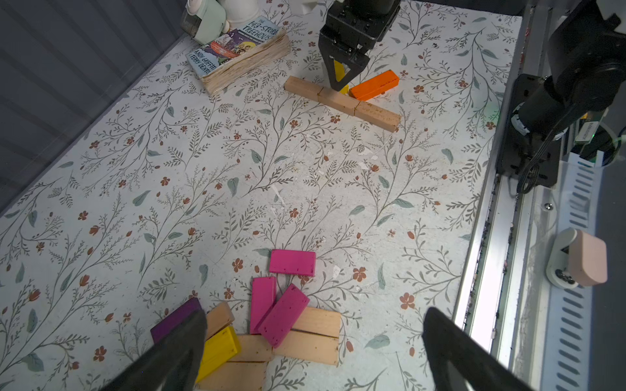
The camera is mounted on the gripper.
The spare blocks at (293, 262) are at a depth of 28.7 centimeters.
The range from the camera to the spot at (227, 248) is 31.9 centimeters.
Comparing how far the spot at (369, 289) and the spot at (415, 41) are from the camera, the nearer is the spot at (369, 289).
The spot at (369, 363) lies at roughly 24.8 centimeters from the camera.
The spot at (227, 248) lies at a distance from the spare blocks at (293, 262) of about 10.5 centimeters.
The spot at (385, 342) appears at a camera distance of 25.4 centimeters.
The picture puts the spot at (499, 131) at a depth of 34.9 centimeters.
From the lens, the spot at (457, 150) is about 34.2 centimeters away.
